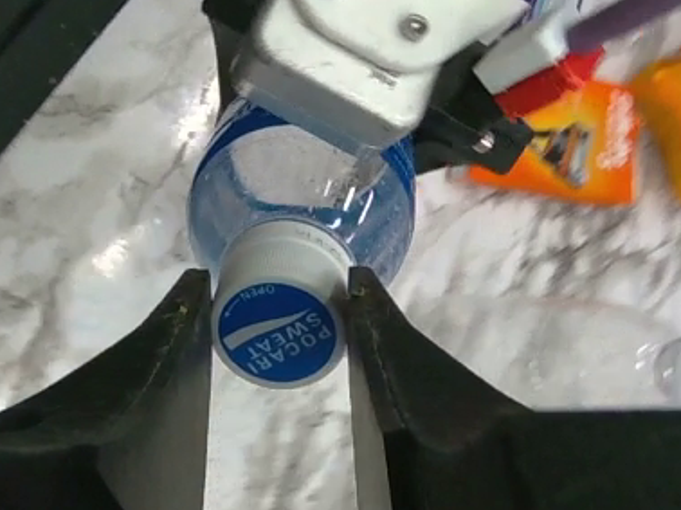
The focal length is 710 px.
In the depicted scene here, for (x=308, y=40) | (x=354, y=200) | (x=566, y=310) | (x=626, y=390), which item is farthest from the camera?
(x=566, y=310)

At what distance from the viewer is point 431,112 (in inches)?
6.11

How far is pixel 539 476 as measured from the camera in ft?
0.114

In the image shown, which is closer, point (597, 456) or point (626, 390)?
point (597, 456)

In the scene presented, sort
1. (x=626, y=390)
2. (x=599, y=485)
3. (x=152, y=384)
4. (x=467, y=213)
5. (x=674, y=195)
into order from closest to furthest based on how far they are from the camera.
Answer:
(x=599, y=485) → (x=152, y=384) → (x=626, y=390) → (x=467, y=213) → (x=674, y=195)

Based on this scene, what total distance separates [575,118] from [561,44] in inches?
17.85

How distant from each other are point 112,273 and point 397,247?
260 mm

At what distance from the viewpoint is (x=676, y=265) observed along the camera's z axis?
2.151ft

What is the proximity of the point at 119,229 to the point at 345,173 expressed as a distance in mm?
267

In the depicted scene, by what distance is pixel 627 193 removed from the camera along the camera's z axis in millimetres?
590

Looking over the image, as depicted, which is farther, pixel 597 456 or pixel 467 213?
pixel 467 213

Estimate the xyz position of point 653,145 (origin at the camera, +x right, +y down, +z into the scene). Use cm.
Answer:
(28.2, -10.0, 64.0)

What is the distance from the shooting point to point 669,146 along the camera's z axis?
61.9 centimetres

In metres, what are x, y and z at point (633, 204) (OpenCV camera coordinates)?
(0.256, -0.045, 0.627)

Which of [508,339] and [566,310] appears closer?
[566,310]

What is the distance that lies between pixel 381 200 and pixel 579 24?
0.062 metres

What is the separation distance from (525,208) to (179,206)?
0.919 feet

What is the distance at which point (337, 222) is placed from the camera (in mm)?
167

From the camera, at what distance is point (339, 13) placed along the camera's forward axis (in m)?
0.143

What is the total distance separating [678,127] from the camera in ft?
1.956

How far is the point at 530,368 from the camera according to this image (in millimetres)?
400

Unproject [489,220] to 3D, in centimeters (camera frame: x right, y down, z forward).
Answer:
(11.2, -2.7, 54.3)

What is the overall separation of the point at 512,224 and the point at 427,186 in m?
0.085
